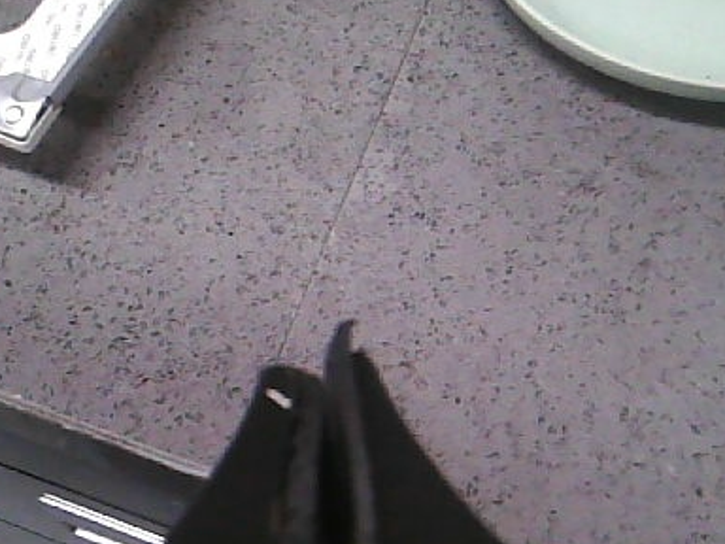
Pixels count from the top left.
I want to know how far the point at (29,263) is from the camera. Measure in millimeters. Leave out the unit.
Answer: 331
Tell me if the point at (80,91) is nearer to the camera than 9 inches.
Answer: no
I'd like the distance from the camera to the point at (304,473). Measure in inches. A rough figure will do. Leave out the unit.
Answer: 4
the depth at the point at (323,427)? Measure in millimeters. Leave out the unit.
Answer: 97
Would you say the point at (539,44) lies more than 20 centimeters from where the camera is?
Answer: yes
